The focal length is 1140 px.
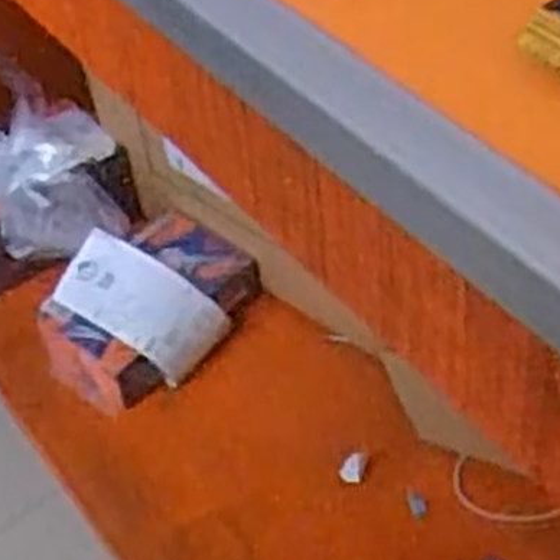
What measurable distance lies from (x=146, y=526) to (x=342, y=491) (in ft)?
0.54

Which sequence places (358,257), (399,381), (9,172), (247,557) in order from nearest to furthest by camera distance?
(358,257) < (247,557) < (399,381) < (9,172)

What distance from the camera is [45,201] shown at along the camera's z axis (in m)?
1.08

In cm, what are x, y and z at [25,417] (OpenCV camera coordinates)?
(-23.9, 12.8, 112.8)

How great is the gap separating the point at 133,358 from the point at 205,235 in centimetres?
15.7

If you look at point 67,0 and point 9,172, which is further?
point 9,172

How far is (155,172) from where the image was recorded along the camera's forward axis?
44.69 inches

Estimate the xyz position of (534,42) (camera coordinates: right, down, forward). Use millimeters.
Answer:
(57, -53, 248)

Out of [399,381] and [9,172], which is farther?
[9,172]

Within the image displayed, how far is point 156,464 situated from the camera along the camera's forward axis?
1.06 meters

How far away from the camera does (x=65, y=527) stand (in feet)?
4.33

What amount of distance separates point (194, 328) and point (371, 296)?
81.6cm

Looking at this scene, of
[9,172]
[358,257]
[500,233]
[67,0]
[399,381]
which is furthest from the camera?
[9,172]

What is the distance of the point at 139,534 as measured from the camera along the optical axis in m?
0.97

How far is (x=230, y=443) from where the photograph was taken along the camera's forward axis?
1052 mm

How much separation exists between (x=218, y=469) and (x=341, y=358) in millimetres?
152

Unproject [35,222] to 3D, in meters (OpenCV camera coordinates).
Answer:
(-0.225, -0.054, 1.080)

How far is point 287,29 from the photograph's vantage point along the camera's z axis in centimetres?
26.4

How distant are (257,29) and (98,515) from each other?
80.7 cm

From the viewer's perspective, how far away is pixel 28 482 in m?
1.33

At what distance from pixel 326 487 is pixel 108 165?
373mm

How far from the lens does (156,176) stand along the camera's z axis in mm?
1137
